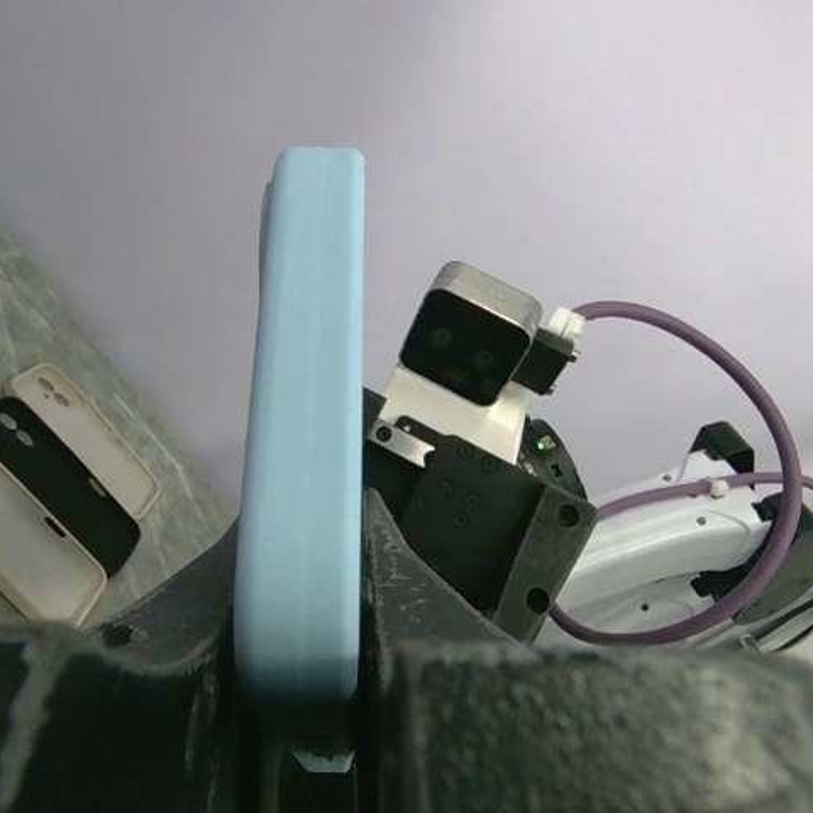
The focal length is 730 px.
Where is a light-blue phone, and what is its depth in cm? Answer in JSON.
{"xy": [300, 524], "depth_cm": 7.6}
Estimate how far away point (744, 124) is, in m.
0.71
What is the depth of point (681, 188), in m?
0.72
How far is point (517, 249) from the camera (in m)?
0.75
